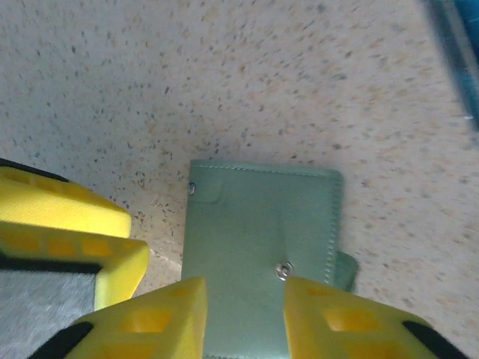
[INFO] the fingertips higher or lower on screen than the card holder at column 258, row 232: Lower.
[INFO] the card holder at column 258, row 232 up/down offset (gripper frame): Down by 0.021 m.
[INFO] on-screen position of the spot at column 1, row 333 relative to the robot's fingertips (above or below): Below.
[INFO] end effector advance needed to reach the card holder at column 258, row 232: 0.061 m.
